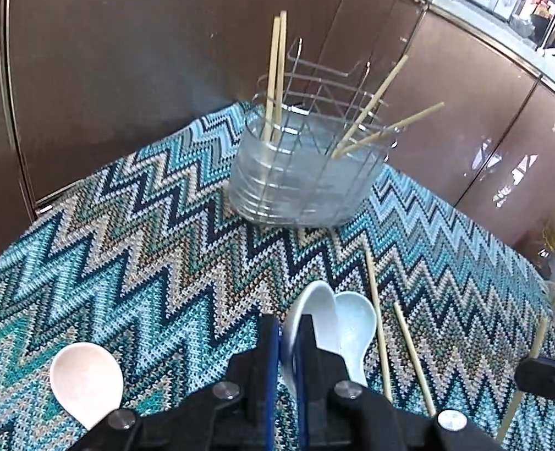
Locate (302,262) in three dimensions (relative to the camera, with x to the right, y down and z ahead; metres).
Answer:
(0.024, 0.035, 0.319)

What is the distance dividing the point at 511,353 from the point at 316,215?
0.919 feet

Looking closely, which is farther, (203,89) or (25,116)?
(203,89)

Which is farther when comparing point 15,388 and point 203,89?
point 203,89

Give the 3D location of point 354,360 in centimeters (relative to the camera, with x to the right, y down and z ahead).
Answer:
(6.1, 10.7, 24.9)

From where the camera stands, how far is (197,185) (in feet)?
1.15

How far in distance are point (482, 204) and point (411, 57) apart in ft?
1.94

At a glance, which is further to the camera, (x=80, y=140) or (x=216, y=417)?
(x=80, y=140)

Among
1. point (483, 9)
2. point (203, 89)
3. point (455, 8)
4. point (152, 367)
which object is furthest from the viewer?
point (483, 9)

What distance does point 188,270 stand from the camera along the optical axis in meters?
0.28

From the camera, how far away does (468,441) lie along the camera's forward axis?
0.05 meters

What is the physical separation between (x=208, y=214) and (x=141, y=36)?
0.21 meters

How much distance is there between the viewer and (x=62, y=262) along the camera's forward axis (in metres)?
0.24

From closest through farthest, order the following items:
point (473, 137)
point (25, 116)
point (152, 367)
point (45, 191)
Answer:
point (152, 367)
point (25, 116)
point (45, 191)
point (473, 137)

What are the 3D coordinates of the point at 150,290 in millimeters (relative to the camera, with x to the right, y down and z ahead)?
(-100, 50, 251)

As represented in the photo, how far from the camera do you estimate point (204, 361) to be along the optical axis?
0.22 m

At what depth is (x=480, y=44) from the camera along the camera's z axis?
837mm

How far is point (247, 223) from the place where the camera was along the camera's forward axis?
33.5 centimetres

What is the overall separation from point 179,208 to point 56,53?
0.20m

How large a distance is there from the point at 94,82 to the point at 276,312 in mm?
288

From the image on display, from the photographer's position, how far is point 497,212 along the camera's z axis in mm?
1054

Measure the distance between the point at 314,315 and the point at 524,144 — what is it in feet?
3.80

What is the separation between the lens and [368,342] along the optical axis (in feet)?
0.85
